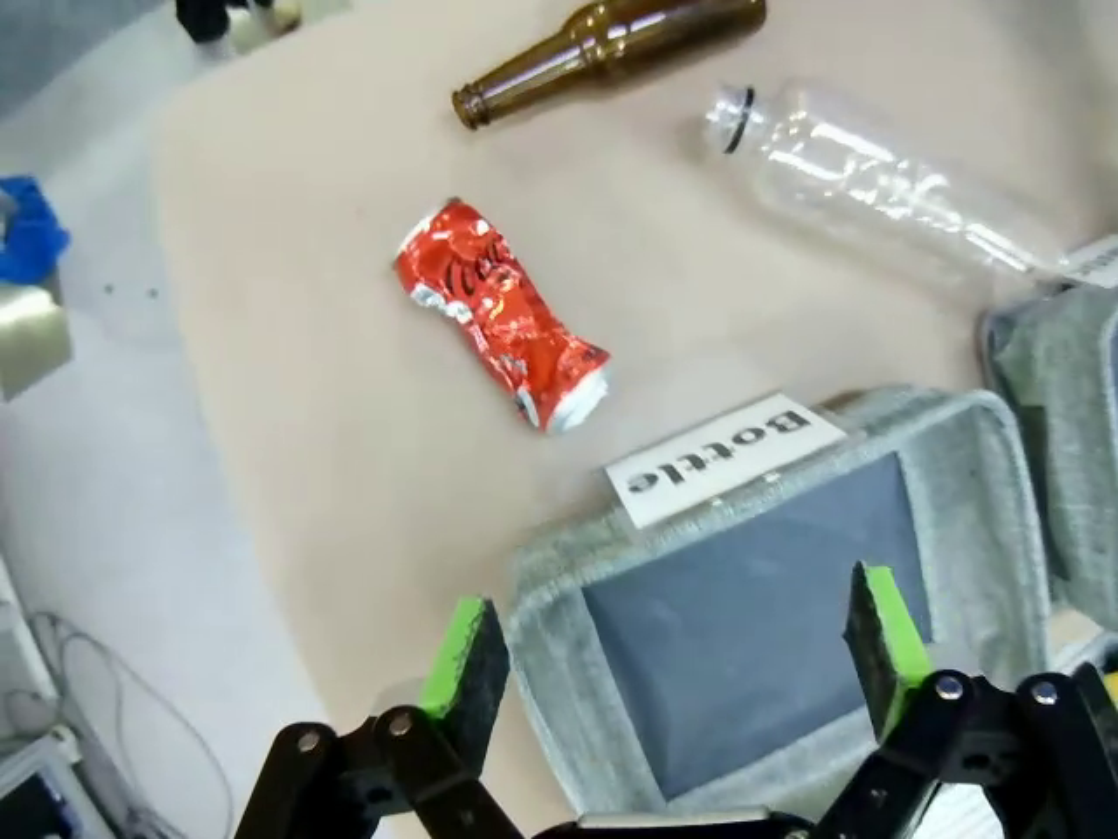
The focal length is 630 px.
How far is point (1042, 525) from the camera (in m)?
0.324
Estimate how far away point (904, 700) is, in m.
0.087
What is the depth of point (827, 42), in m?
0.350
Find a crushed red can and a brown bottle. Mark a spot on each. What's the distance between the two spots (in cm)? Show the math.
Crushed red can: at (460, 270), depth ≈ 30.4 cm
Brown bottle: at (612, 39), depth ≈ 30.1 cm
Offset in the image plane ≈ 15.5 cm
Depth offset = 30.4 - 30.1 = 0.3 cm
Total distance = √(offset in the image plane² + depth offset²) = √(15.5² + 0.3²) = 15.5 cm
